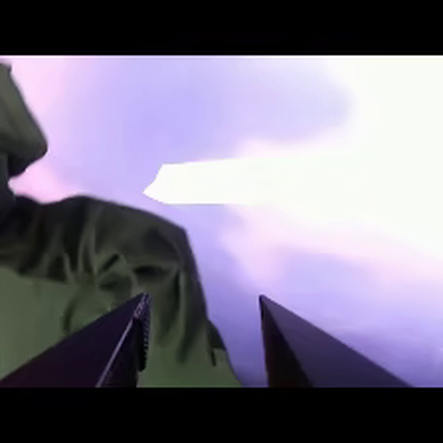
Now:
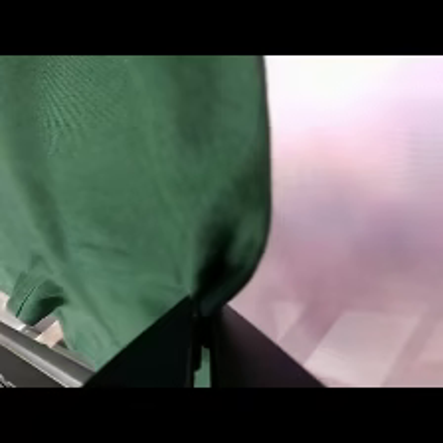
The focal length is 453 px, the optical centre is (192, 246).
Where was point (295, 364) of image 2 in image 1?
on the gripper
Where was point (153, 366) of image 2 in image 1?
on the gripper
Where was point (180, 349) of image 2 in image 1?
on the gripper
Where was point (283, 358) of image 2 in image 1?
on the gripper
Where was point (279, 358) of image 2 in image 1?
on the gripper
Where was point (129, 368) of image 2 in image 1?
on the gripper
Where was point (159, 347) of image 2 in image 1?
on the gripper
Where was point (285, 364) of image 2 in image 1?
on the gripper
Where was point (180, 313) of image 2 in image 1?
on the gripper
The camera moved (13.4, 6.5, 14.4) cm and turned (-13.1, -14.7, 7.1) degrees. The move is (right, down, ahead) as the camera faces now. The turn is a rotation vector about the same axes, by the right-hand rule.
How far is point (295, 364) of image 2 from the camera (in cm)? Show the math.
Same point in image 1: it moves with the camera, so can't triangulate
Depth by eye ≈ 10.9 cm
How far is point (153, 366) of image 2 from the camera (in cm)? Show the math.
Same point in image 1: it moves with the camera, so can't triangulate
Depth by eye ≈ 10.6 cm
